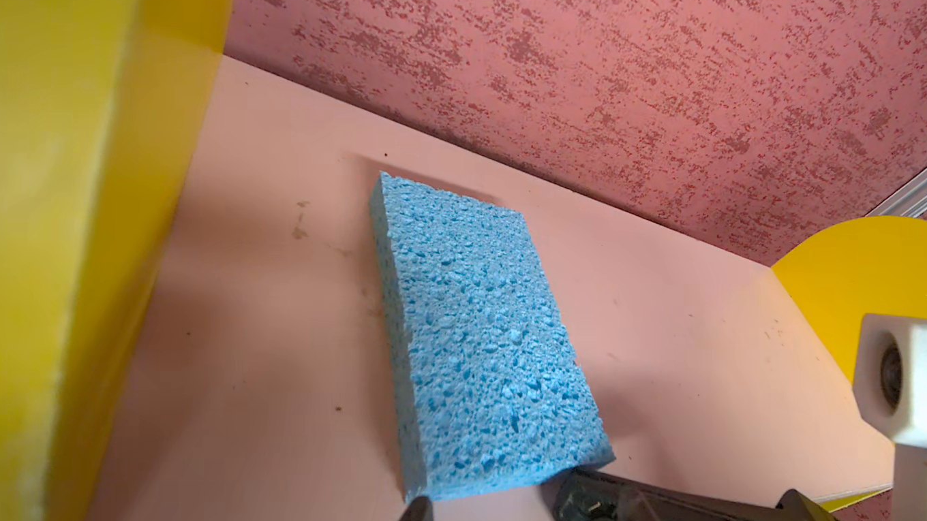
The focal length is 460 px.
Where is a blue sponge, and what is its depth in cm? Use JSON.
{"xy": [497, 411], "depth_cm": 15.2}
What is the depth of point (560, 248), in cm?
26.7
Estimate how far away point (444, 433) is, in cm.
13.7
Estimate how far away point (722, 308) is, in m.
0.349
